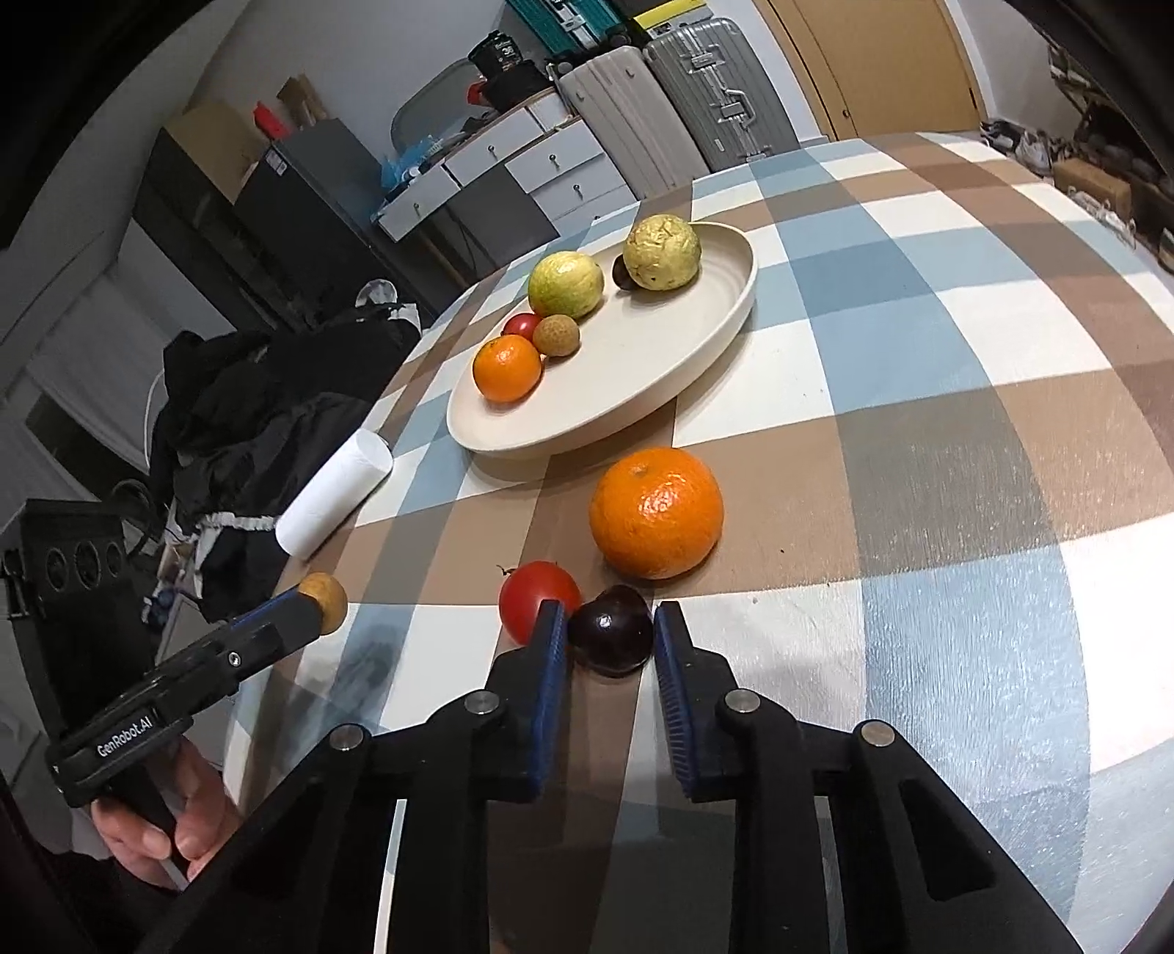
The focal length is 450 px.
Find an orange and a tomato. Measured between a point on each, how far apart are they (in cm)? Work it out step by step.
Orange: at (658, 511), depth ≈ 12.3 cm
Tomato: at (536, 581), depth ≈ 14.2 cm
Difference across the image ≈ 4.3 cm
Depth difference = 14.2 - 12.3 = 1.9 cm
Total distance = √(difference across the image² + depth difference²) = √(4.3² + 1.9²) = 4.7 cm
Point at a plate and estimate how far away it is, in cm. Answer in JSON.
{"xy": [646, 346], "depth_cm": 22.7}
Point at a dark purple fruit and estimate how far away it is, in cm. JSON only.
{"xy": [609, 630], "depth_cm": 12.1}
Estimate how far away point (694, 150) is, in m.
1.179
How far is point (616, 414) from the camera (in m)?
0.170
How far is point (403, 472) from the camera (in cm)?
31.2
